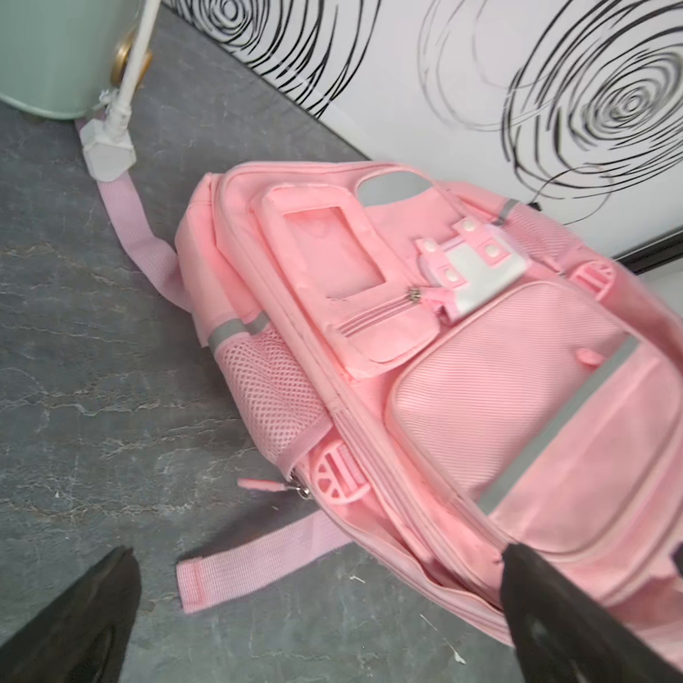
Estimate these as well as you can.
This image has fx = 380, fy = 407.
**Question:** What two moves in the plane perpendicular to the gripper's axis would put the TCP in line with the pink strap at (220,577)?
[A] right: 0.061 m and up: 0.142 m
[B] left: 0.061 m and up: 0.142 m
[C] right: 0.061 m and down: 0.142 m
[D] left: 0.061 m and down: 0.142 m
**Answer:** [D] left: 0.061 m and down: 0.142 m

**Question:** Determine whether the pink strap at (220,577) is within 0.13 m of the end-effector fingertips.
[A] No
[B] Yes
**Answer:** [A] No

